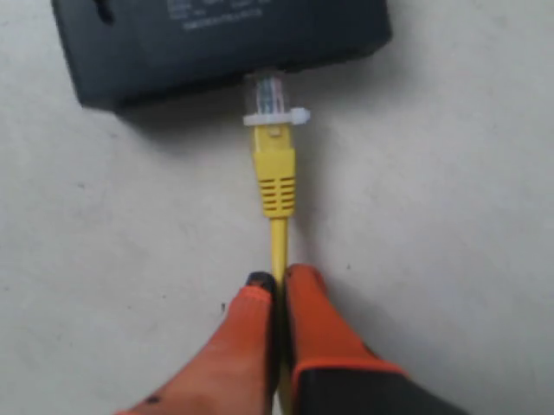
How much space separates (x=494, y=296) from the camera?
140mm

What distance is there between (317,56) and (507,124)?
68 mm

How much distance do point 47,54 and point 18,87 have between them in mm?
13

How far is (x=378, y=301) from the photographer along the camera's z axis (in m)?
0.14

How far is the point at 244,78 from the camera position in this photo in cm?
11.4

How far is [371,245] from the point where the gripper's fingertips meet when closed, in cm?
3.7

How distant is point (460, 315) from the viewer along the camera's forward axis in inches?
5.51

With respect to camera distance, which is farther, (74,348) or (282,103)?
(74,348)

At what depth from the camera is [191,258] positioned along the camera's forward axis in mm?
137

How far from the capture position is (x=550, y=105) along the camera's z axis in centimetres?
13.3

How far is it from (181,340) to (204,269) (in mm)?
25

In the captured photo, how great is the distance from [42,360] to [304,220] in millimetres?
96

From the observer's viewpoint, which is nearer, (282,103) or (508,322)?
(282,103)

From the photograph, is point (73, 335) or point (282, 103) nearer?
point (282, 103)

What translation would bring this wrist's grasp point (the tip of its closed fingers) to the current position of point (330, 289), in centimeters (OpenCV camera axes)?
(1.6, -0.2, 1.8)

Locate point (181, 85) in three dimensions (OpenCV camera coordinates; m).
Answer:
(-0.024, -0.027, 0.109)

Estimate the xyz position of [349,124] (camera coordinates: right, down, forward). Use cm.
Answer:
(2.3, -2.0, 13.3)

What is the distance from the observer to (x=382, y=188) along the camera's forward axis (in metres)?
0.14

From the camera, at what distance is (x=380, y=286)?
13.9 centimetres

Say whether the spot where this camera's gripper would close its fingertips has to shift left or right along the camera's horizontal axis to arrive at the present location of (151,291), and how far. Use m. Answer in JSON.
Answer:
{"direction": "left", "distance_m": 0.042}

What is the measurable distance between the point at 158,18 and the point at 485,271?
123mm

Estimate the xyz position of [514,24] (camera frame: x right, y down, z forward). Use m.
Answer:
(0.072, -0.050, 0.131)

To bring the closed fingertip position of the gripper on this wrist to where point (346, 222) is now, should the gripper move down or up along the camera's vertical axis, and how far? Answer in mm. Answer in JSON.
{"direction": "up", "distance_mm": 23}

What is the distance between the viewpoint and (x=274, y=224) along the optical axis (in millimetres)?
117

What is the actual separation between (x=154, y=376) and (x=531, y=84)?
0.15 metres
